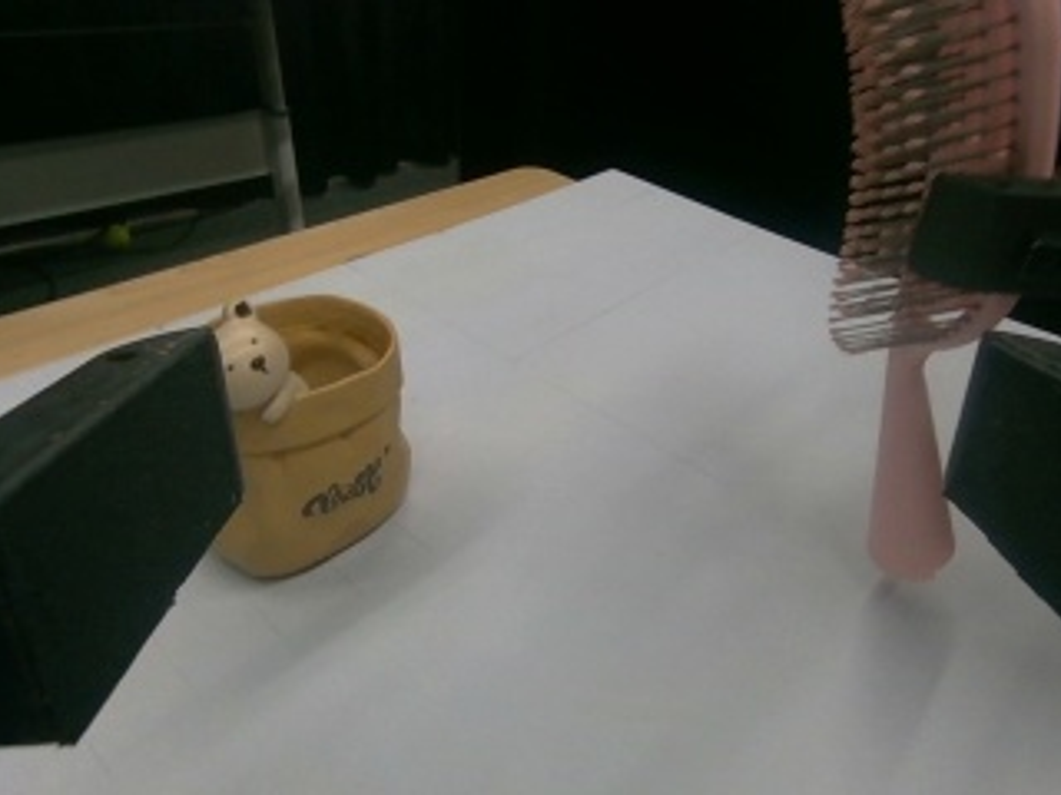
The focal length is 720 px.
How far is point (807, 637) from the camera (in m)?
0.265
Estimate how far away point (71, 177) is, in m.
1.456
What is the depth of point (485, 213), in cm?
59.1
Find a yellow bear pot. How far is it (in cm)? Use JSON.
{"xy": [310, 438], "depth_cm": 23.9}
